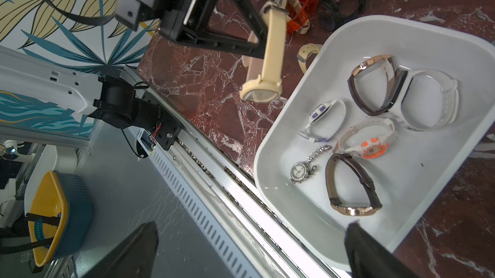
[INFO] the white storage box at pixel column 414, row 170 separation from fingertips: 22.9 cm
[INFO] depth of the brown-strap watch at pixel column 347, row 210: 21.9 cm
[INFO] left or right from the jaws to the brown-strap watch: right
